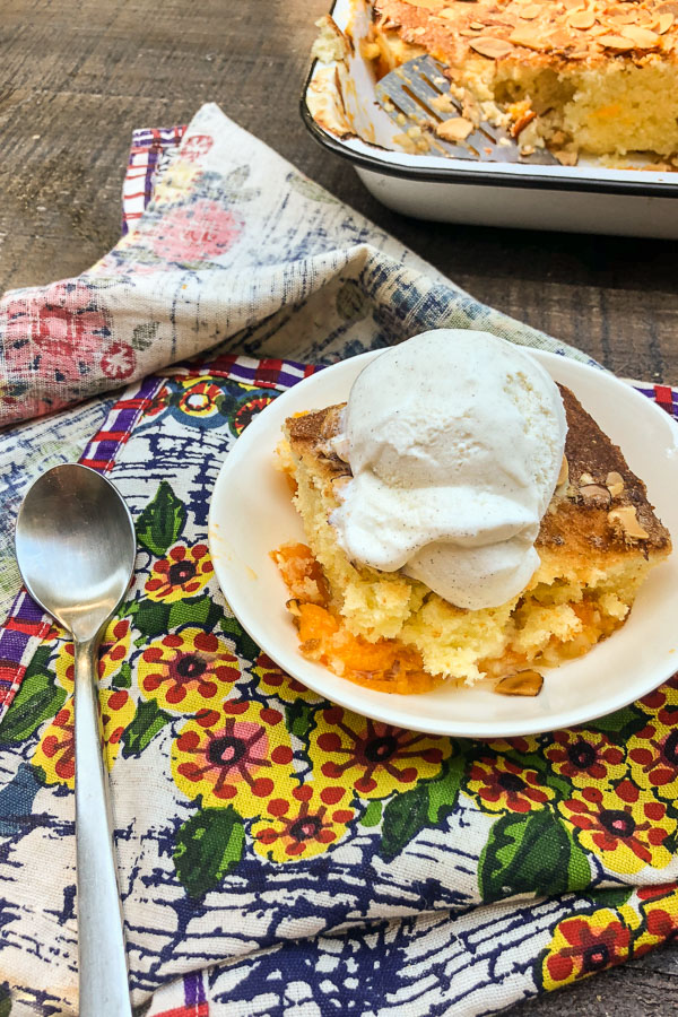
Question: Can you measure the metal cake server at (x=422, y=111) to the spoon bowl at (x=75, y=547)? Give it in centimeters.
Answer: 26.2

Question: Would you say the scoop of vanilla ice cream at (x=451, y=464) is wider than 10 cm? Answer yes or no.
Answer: no

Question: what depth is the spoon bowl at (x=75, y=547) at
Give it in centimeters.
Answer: 36.8

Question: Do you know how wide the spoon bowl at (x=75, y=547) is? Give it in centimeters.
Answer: 3.5

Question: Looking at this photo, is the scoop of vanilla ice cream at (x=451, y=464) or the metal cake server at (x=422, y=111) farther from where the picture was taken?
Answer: metal cake server

